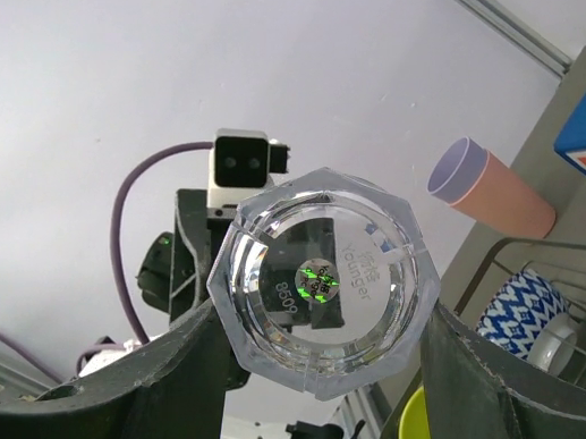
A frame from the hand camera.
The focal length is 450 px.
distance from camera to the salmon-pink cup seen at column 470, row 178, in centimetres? around 54.6 centimetres
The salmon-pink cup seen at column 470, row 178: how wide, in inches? around 3.0 inches
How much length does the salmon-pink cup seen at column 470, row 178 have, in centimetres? around 17.1 centimetres
